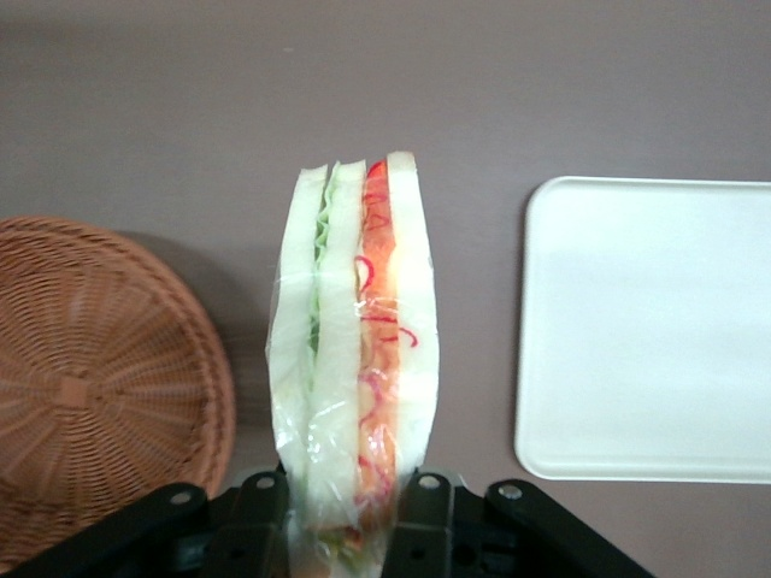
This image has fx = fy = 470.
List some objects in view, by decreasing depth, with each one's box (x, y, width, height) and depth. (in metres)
- white rectangular tray: [516, 177, 255, 306]; 0.413 m
- brown wicker basket: [0, 218, 235, 354]; 0.398 m

